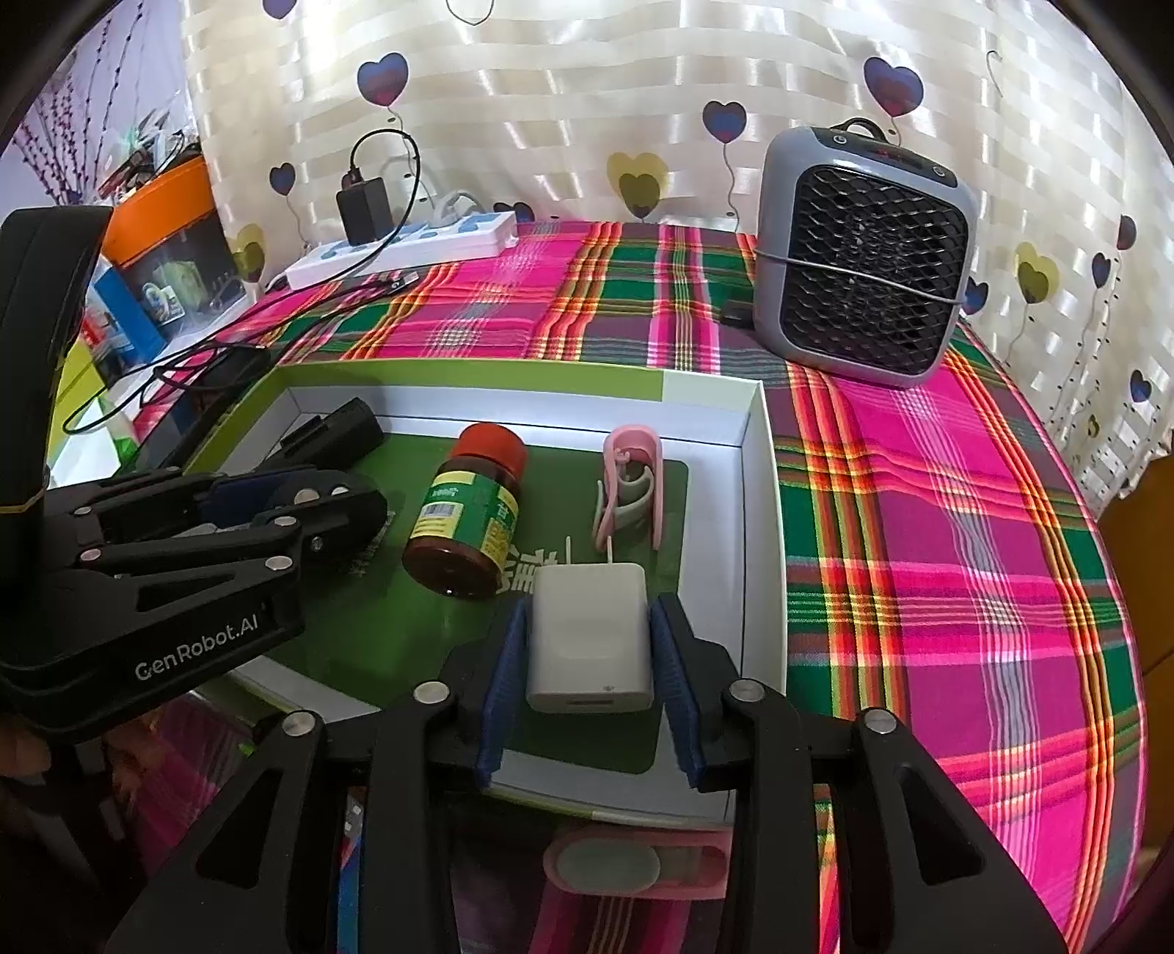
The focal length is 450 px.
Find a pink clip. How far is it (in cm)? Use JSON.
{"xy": [633, 442], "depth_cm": 16.6}
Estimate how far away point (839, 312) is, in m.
0.18
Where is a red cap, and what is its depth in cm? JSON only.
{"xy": [491, 442], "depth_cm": 15.0}
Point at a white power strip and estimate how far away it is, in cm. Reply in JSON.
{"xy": [486, 233], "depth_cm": 33.9}
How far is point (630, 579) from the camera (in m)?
0.12
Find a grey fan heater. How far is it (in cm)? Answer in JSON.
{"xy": [866, 230], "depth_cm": 15.0}
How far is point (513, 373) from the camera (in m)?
0.18
